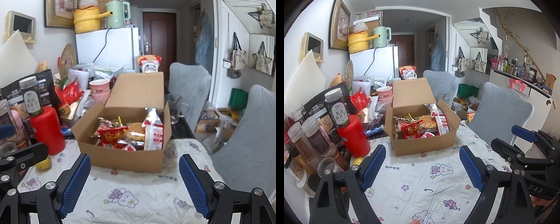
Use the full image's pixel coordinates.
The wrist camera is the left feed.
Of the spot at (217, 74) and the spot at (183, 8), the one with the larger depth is the spot at (183, 8).
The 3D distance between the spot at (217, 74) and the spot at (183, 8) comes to 219.1 centimetres.
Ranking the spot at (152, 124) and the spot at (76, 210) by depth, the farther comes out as the spot at (152, 124).
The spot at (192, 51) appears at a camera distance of 284.9 centimetres.
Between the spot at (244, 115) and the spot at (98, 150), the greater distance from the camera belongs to the spot at (244, 115).
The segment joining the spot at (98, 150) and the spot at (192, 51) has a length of 313.5 centimetres.
